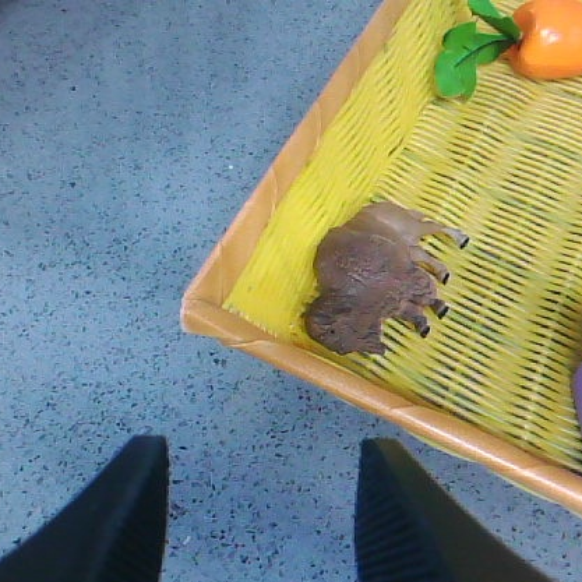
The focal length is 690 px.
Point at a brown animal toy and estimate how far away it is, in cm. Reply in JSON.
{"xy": [371, 261], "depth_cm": 29.3}
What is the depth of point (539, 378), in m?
0.31
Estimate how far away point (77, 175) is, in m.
0.36
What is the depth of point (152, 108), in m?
0.39
